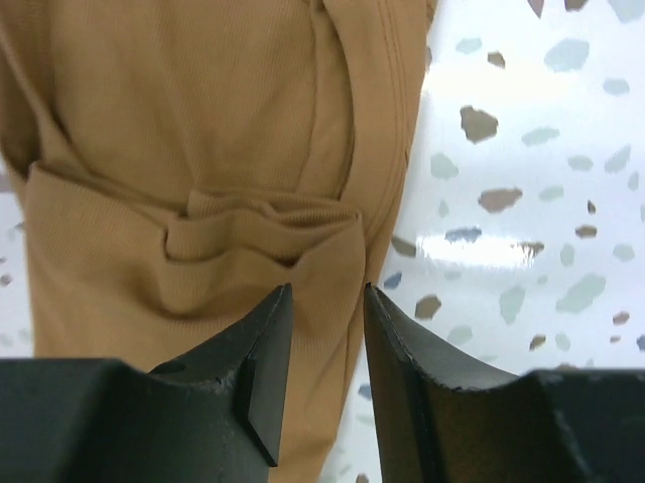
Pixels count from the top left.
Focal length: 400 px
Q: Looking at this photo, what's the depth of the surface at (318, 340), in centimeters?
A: ~19.8 cm
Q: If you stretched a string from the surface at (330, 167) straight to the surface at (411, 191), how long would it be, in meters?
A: ~0.044 m
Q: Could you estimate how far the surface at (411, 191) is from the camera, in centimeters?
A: ~20.0 cm
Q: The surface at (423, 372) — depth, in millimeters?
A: ~68 mm
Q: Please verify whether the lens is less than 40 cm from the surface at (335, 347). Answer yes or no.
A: Yes
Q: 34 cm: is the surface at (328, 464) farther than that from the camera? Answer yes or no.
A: No
